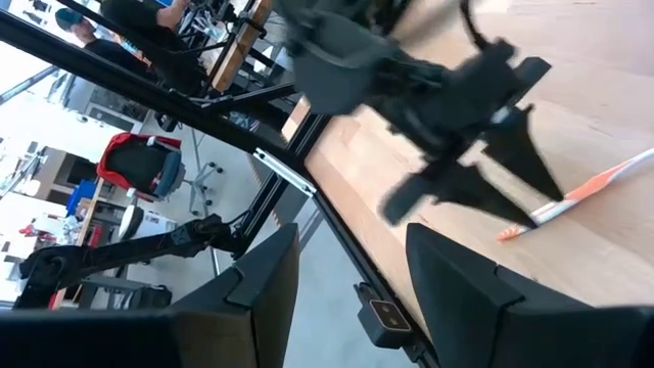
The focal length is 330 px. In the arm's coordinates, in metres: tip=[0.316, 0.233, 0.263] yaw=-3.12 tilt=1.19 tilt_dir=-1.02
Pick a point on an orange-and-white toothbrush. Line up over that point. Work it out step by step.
Orange-and-white toothbrush: at (600, 180)
Where the gripper would land: (620, 326)
Gap right in the image ~ 0.033 m, after correcting for the viewing angle (in raw pixels, the point is left of the landing spot)
Gap up in the image ~ 0.117 m
Image right, in the arm's axes = (cos(yaw), sin(yaw)) = (cos(-3.12), sin(-3.12)) = (-1.000, -0.022)
Image up, in the arm's axes = (-sin(yaw), cos(yaw)) = (0.022, -1.000)
Move = gap right * image right + gap up * image up = 0.033 * (-1.000, -0.022) + 0.117 * (0.022, -1.000) = (-0.030, -0.118) m
Goal = tip + move = (0.316, 0.233) + (-0.030, -0.118) = (0.286, 0.115) m
Length of the move = sqrt((-0.030)**2 + (-0.118)**2) = 0.122 m
Already lined up (within 0.02 m)? 0.122 >= 0.02, so no
